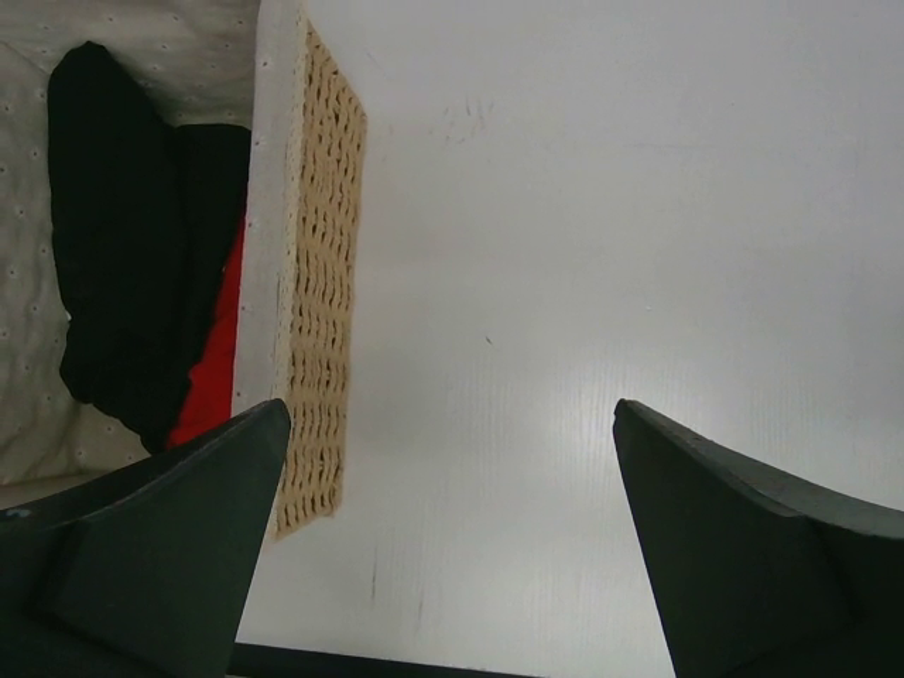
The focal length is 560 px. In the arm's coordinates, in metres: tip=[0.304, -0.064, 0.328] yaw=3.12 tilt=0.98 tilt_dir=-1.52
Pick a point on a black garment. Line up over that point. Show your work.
Black garment: at (146, 194)
Spot straight below the gripper: (497, 402)
Offset right in the image ≈ -0.262 m
Offset up in the image ≈ 0.158 m
Image right, in the arm's axes = (cos(yaw), sin(yaw)) = (cos(3.12), sin(3.12)) = (-1.000, 0.022)
Image up, in the arm's axes = (-sin(yaw), cos(yaw)) = (-0.022, -1.000)
Move = offset right × image right + offset up × image up = -0.262 × (-1.000, 0.022) + 0.158 × (-0.022, -1.000) = (0.259, -0.164) m
Goal = tip + move = (0.304, -0.064) + (0.259, -0.164) = (0.563, -0.228) m
Distance to move = √(0.259² + (-0.164)²) = 0.307 m
Lined up before moving (within 0.02 m)? 0.307 ≥ 0.02, so no
